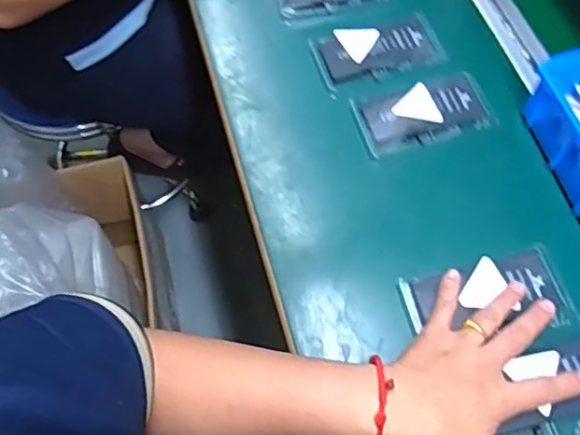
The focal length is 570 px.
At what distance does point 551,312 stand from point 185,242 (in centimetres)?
96.4

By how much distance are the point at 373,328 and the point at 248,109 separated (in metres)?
0.237

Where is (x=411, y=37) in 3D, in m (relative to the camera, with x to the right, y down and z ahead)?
(0.127, -0.188, 0.580)

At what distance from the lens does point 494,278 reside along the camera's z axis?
0.468 meters

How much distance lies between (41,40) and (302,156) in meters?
0.431

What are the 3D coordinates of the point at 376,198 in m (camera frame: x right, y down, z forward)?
(0.080, -0.018, 0.519)

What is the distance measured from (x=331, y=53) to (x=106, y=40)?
360 mm

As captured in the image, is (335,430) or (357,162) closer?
(335,430)

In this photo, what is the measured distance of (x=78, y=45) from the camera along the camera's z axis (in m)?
0.754

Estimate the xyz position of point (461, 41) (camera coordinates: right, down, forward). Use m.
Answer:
(0.180, -0.184, 0.581)

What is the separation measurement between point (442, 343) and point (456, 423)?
5.8cm

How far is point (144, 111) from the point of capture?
884 mm

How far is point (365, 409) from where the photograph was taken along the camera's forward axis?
388 millimetres

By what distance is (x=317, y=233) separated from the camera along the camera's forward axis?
0.507 meters

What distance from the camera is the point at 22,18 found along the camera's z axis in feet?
2.003

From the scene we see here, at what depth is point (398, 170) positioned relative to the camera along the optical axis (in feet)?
1.729

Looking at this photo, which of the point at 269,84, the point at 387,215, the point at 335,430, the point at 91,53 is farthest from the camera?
the point at 91,53

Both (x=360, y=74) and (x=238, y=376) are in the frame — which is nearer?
(x=238, y=376)

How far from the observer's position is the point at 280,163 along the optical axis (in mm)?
530

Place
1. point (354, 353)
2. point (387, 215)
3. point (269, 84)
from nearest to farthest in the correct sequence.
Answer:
point (354, 353) → point (387, 215) → point (269, 84)

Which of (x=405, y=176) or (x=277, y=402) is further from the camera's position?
(x=405, y=176)

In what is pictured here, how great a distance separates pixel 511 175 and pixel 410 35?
18.2 cm

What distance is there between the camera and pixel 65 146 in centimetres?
125.9
